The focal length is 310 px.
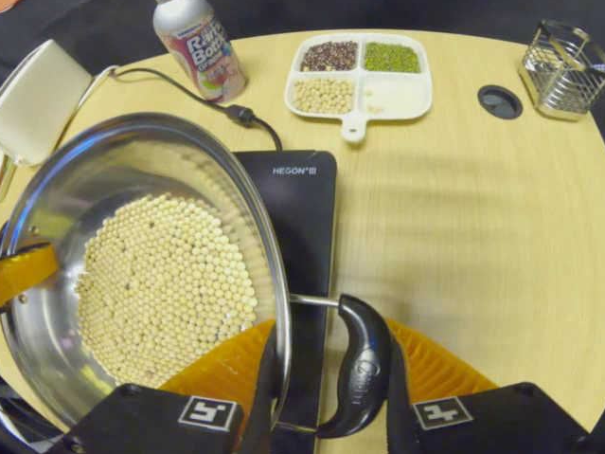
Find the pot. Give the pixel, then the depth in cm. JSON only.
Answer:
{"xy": [94, 172], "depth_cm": 19.9}

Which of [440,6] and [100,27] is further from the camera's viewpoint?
[100,27]

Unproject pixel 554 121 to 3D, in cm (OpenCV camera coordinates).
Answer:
(28.1, -12.9, 23.8)

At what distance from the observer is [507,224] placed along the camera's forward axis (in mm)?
223

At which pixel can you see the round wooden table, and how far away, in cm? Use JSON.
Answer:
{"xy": [491, 238], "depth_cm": 22.3}

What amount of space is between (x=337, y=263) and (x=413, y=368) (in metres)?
0.151

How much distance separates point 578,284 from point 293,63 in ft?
1.323

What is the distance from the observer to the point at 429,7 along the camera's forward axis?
342 mm

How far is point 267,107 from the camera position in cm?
32.2

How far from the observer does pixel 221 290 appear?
0.196m

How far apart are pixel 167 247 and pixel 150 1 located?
517mm

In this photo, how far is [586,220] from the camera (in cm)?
20.2

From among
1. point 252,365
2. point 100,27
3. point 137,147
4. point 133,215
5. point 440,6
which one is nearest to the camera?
point 252,365

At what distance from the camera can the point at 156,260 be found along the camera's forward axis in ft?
0.703

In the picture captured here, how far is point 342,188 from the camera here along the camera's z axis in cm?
26.6

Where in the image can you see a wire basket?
(560,81)

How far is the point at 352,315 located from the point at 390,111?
231mm

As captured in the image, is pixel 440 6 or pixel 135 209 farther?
pixel 440 6

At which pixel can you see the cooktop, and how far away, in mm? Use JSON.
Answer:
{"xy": [302, 209], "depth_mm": 214}

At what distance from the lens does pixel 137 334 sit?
197 millimetres

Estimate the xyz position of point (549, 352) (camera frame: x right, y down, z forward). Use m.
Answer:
(0.208, 0.129, 0.178)
